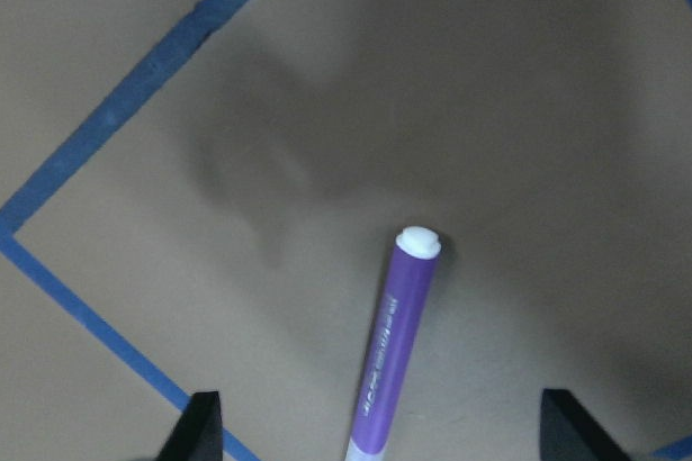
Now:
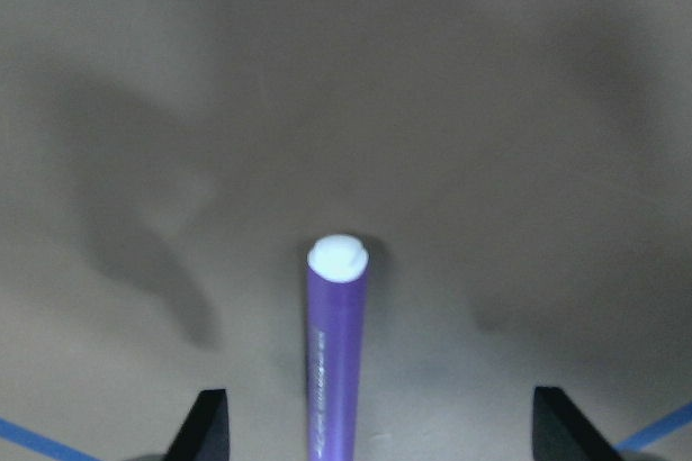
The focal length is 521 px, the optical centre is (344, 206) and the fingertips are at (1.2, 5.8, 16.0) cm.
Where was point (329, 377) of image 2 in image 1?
[390, 340]
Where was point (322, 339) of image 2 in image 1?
[394, 304]
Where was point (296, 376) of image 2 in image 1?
[360, 341]
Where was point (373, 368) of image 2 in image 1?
[423, 348]
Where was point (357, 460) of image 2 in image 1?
[394, 427]
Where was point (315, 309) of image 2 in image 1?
[393, 279]
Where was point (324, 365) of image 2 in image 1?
[390, 329]
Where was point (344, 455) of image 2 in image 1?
[385, 416]
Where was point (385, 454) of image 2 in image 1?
[416, 434]
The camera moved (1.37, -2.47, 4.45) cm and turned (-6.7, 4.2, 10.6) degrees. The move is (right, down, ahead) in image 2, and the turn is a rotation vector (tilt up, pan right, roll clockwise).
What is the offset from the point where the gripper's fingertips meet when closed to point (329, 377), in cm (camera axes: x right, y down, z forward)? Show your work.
In image 1: (390, 340)
Lens distortion: small
With the camera's turn undone = (390, 340) rotated by (6.7, -4.2, -10.6) degrees = (369, 270)
Shift in y = 270 − 377 = -107 px
Pixels from centre = 270 − 206 = 64 px
Depth = (focal length × move down − pixels from centre × move ahead) / shift = (521 × (-2.47) − 64 × 4.45) / (-107) = (-1286.87 − 284.8) / (-107) = -1571.67 / (-107) = 14.7 cm
Right of the camera = (x − centre x) × depth / focal length = (329 − 344) × 14.7 / 521 = -0.4 cm
Down from the camera = (y − centre y) × depth / focal length = (377 − 206) × 14.7 / 521 = 4.8 cm
Offset = (right, down, depth) − fingertips = (-0.4, 4.8, 14.7) − (1.2, 5.8, 16.0) = (-1.6, -1.0, -1.3) cm
Between the fingers? maybe
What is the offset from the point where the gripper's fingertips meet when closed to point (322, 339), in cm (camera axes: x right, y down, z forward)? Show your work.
In image 1: (394, 304)
Lens distortion: small
With the camera's turn undone = (394, 304) rotated by (6.7, -4.2, -10.6) degrees = (367, 235)
Shift in y = 235 − 339 = -104 px
Pixels from centre = 235 − 206 = 29 px
Depth = (focal length × move down − pixels from centre × move ahead) / shift = (521 × (-2.47) − 29 × 4.45) / (-104) = (-1286.87 − 129.05) / (-104) = -1415.92 / (-104) = 13.6 cm
Right of the camera = (x − centre x) × depth / focal length = (322 − 344) × 13.6 / 521 = -0.6 cm
Down from the camera = (y − centre y) × depth / focal length = (339 − 206) × 13.6 / 521 = 3.5 cm
Offset = (right, down, depth) − fingertips = (-0.6, 3.5, 13.6) − (1.2, 5.8, 16.0) = (-1.8, -2.3, -2.4) cm
Between the fingers? no
